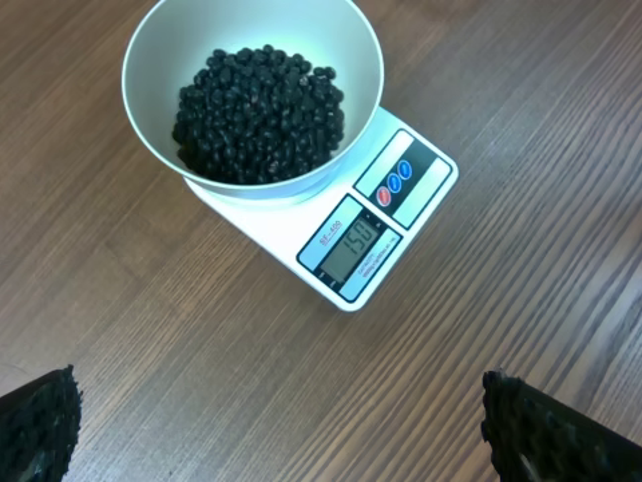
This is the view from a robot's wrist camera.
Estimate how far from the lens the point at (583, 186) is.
Roughly 38.0 centimeters
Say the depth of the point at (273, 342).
Roughly 33.1 centimeters
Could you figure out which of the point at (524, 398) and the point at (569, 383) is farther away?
The point at (569, 383)
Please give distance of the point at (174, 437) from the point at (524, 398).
Roughly 28.9 centimeters
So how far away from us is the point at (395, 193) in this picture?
Roughly 34.8 centimeters
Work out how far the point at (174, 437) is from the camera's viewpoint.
Roughly 30.8 centimeters
